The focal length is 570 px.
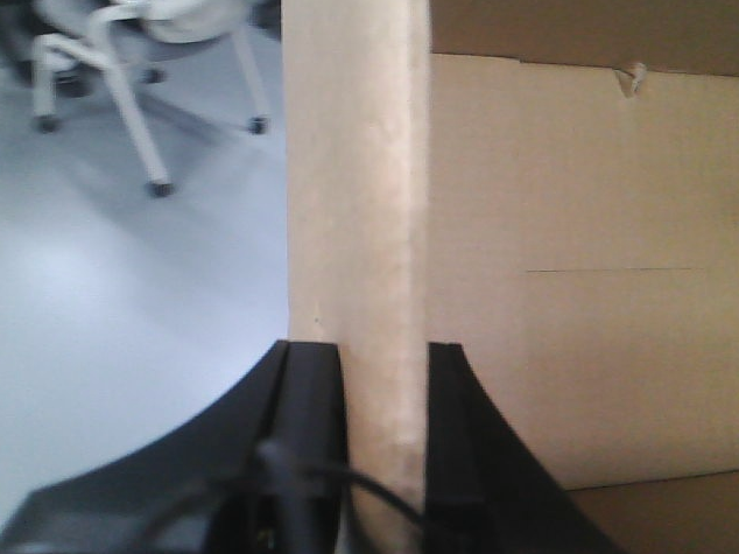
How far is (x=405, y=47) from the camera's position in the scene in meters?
0.09

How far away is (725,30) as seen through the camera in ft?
1.08

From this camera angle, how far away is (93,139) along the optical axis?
162.9 cm

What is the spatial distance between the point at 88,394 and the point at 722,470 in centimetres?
106.5

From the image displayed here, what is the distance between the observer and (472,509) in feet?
0.24

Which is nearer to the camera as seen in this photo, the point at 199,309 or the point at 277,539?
the point at 277,539

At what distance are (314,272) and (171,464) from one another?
0.09 meters

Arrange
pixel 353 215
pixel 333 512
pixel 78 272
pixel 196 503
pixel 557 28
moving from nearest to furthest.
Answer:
1. pixel 196 503
2. pixel 333 512
3. pixel 353 215
4. pixel 557 28
5. pixel 78 272

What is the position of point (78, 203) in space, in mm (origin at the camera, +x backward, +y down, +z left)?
(-1417, -182, 718)

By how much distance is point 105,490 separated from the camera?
6.6 cm

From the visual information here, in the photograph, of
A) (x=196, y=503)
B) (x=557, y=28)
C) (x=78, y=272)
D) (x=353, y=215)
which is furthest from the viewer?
(x=78, y=272)

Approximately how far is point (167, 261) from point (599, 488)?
3.886ft

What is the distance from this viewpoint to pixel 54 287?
123.6 cm

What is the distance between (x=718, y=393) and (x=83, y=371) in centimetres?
109.9

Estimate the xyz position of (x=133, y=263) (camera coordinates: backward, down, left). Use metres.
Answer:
(-1.311, -0.032, 0.538)

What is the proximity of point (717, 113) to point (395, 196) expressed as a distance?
37.9cm

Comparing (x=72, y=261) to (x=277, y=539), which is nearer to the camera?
(x=277, y=539)

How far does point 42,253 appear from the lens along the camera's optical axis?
1303 millimetres

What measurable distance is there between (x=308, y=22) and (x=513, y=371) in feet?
0.75

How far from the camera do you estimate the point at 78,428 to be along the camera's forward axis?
1.06 m

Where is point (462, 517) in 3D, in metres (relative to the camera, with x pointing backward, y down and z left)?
(-0.073, 0.029, -0.011)

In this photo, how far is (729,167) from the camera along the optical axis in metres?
0.39

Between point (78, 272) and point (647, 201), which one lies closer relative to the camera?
point (647, 201)
